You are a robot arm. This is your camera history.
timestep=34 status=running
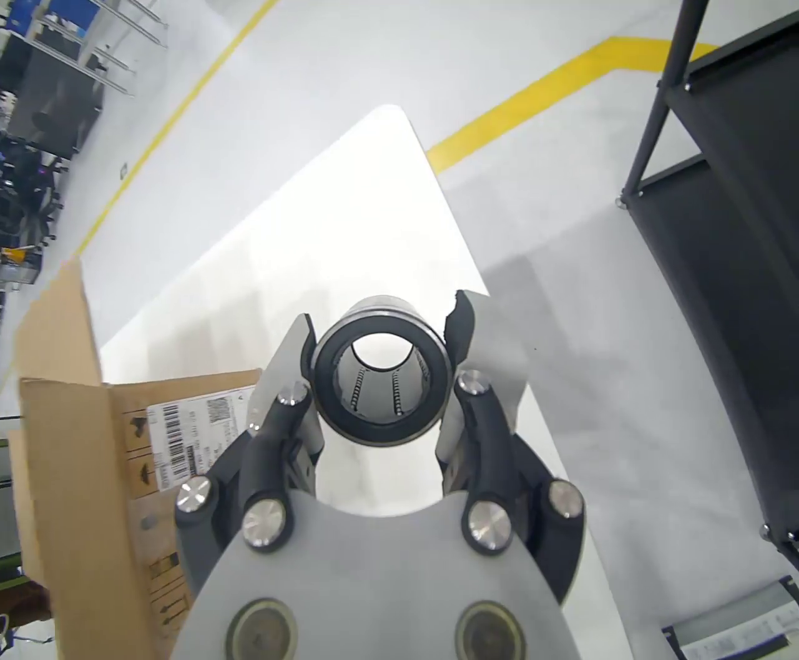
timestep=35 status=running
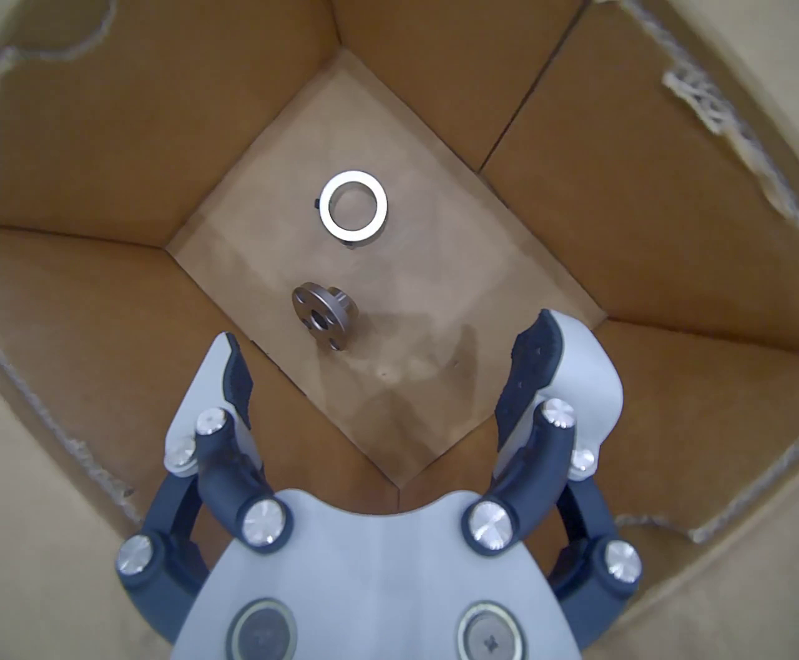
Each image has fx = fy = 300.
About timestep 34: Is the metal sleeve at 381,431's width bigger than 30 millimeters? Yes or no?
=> Yes
